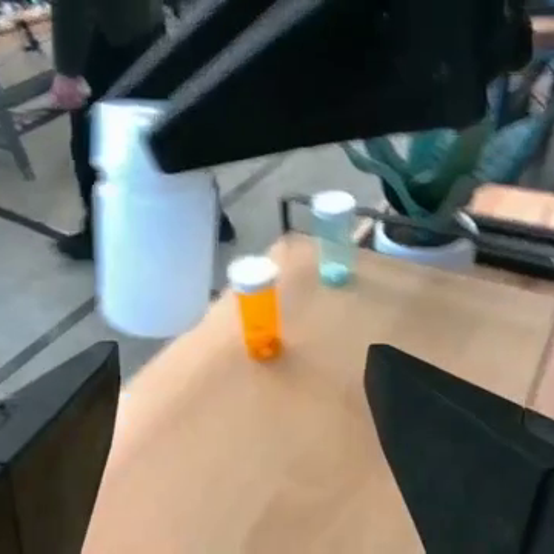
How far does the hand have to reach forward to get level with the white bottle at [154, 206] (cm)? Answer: Around 2.0 centimeters to go.
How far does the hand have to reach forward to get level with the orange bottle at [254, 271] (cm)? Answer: Around 17.3 centimeters to go.
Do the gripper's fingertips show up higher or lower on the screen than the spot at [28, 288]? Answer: The gripper's fingertips are lower in the photo.
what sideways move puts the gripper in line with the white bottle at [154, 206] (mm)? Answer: That's 23 millimeters left.
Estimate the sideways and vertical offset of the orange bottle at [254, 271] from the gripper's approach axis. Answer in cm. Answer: Move 1.6 centimeters right and 3.6 centimeters down.
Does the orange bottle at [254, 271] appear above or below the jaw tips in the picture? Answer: The orange bottle at [254, 271] appears above the jaw tips in the picture.
